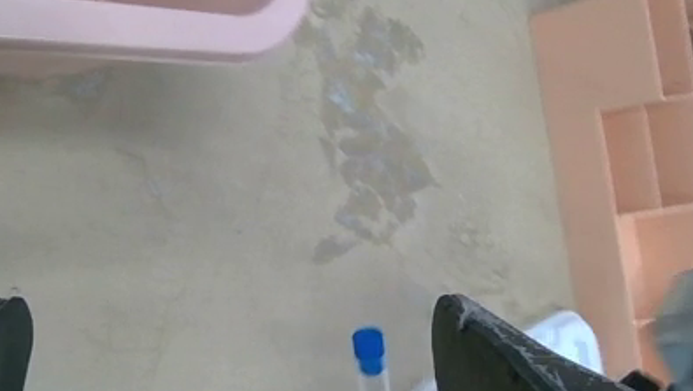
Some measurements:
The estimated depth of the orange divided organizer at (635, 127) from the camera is five hundred seventy-five millimetres.
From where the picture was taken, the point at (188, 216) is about three hundred sixty-three millimetres away.
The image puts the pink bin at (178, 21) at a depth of one hundred ninety-eight millimetres.
